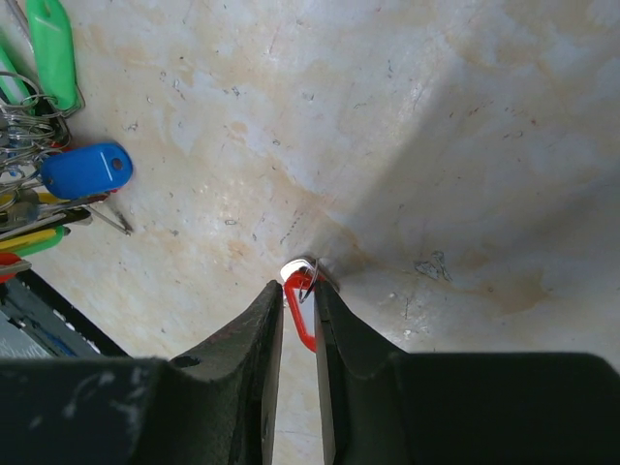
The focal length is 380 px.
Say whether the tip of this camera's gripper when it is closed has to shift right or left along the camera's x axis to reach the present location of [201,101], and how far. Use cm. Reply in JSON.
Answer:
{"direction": "left", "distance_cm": 3.7}

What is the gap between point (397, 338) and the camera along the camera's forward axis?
6.02 inches

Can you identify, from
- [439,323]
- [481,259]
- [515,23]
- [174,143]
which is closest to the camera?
[515,23]

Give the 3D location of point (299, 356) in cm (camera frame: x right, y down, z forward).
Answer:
(-0.5, 6.2, 19.5)

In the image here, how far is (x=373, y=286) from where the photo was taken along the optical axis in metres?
0.145

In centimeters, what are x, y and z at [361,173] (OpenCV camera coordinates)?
(1.7, -2.0, 12.3)

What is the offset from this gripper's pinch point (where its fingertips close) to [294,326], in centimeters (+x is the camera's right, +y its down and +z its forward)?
(-0.4, 2.4, 3.5)

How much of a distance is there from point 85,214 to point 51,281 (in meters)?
0.181

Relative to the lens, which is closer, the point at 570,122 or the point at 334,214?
the point at 570,122

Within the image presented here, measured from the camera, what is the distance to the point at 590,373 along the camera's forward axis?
0.110 feet

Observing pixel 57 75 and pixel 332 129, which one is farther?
pixel 57 75

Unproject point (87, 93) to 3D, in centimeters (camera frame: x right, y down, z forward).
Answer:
(-10.2, -6.5, 17.2)

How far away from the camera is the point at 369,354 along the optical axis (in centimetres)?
7.7

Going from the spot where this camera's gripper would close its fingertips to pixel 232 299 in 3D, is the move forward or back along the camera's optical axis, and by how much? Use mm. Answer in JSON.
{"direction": "forward", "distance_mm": 50}

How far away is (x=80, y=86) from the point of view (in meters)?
0.172

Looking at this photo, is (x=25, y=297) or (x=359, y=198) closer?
(x=359, y=198)

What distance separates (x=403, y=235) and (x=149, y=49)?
11.5cm

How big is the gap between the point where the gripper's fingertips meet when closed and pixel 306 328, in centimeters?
3.6

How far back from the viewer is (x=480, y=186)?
0.348 feet

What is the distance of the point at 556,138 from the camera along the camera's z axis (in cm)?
9.1

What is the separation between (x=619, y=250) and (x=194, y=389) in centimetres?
10.9

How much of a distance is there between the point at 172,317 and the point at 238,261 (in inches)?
3.73

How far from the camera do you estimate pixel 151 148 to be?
0.169 m

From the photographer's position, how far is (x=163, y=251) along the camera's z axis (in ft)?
0.686

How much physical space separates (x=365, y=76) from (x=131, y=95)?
0.105 metres

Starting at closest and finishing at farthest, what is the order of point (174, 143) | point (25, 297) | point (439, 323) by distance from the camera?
point (439, 323), point (174, 143), point (25, 297)

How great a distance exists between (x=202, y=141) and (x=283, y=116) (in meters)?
0.042
